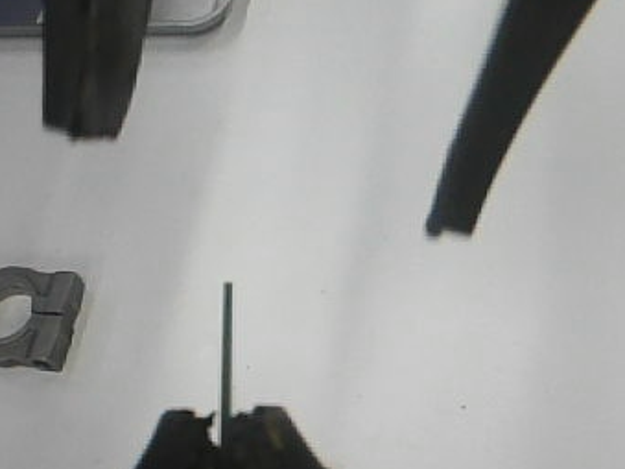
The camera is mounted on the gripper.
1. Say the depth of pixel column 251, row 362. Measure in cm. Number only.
32.7
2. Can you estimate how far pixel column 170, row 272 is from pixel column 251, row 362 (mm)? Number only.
53
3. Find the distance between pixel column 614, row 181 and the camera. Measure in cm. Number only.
34.9
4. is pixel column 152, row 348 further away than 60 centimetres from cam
No
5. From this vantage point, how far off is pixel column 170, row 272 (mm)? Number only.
353
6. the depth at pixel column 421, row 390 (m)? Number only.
0.313
